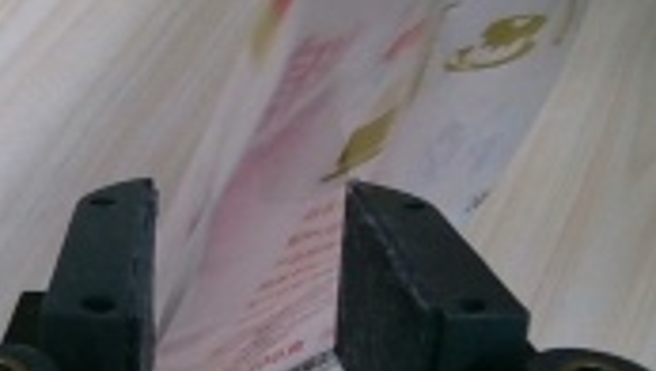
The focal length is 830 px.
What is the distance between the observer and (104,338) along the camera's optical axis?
78mm

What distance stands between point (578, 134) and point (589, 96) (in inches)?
0.73

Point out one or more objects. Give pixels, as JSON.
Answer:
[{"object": "packet", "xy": [400, 43]}]

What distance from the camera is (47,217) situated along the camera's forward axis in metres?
0.23

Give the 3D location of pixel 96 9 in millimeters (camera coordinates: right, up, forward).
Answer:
(-77, 59, 270)

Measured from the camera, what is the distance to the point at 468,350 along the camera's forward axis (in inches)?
3.24

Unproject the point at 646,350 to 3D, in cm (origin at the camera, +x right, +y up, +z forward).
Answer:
(9.5, -5.1, 26.3)

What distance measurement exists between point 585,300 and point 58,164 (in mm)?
166

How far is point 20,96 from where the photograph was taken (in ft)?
0.81

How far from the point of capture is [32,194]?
23.1 cm

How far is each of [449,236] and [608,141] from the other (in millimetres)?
217

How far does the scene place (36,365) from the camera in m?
0.07

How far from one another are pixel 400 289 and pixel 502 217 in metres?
0.19

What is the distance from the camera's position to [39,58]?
255 millimetres

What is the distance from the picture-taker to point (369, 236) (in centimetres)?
10.3
